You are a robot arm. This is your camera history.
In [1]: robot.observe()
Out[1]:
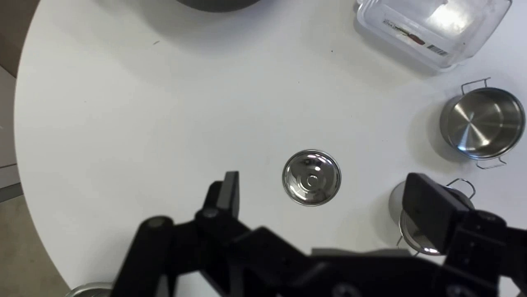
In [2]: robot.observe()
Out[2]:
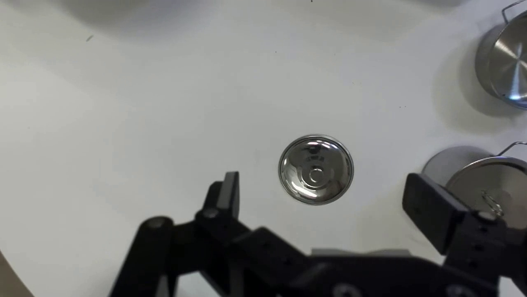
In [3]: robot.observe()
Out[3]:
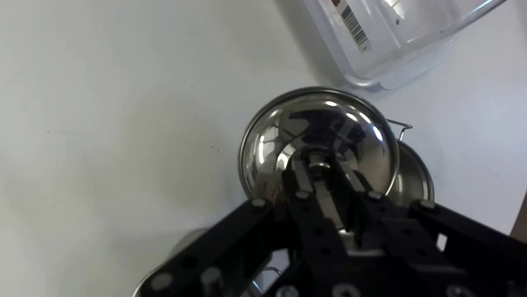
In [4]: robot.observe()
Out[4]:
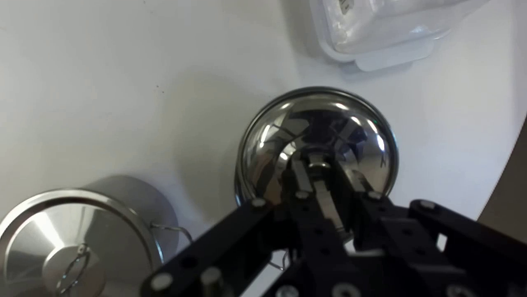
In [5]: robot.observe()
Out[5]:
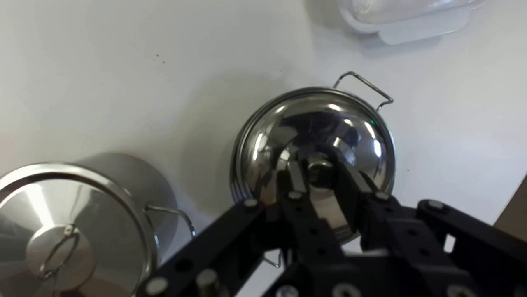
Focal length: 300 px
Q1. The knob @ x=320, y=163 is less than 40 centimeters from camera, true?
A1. yes

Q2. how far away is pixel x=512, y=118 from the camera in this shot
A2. ~21.9 centimeters

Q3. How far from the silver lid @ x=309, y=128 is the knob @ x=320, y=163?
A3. ~2.6 centimeters

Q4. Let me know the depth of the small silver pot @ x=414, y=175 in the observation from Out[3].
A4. ~24.4 centimeters

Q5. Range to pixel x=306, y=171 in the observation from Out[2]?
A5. ~38.8 centimeters

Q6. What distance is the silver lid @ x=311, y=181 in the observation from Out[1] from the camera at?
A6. ~49.4 centimeters

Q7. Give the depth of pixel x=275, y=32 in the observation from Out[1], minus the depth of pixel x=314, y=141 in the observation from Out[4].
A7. 29.2 centimeters

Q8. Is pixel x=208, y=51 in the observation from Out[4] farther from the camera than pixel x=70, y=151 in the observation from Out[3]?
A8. no

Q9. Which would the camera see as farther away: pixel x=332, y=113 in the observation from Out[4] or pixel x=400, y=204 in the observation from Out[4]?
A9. pixel x=400, y=204 in the observation from Out[4]

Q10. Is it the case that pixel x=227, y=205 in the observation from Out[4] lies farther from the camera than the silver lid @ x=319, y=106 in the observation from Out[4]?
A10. yes

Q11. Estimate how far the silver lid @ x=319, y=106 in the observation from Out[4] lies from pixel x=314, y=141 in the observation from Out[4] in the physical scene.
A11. ~2.1 centimeters

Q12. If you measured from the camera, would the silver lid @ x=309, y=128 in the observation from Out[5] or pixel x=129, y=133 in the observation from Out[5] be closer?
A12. the silver lid @ x=309, y=128 in the observation from Out[5]

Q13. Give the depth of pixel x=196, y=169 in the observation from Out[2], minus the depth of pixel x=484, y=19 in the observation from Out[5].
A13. 19.8 centimeters

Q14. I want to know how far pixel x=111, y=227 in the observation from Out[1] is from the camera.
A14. ~55.7 centimeters

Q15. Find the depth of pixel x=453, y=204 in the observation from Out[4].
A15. ~24.7 centimeters

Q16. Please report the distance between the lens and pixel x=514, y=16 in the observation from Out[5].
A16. ~21.1 centimeters

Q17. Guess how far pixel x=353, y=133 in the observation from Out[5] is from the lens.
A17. ~18.7 centimeters

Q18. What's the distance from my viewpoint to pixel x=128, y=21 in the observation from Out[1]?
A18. ~50.3 centimeters

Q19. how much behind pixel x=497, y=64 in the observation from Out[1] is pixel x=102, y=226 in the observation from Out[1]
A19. ~11.7 centimeters

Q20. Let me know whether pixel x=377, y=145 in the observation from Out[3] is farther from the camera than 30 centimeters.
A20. no

